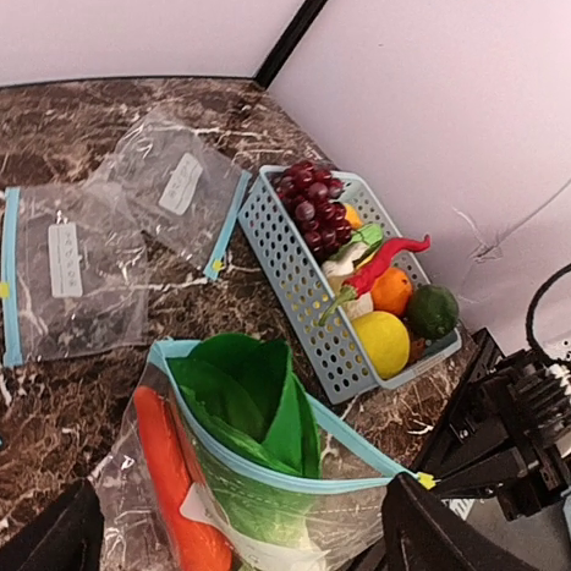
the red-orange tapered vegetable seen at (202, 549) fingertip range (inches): 8.3
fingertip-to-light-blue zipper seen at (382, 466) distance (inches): 6.8
